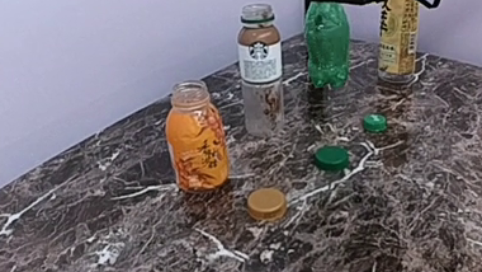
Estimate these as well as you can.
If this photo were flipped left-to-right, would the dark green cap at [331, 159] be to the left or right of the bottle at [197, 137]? Left
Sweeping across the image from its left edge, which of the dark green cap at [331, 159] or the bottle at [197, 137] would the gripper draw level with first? The bottle
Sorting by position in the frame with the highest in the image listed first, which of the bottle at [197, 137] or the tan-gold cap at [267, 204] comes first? The bottle
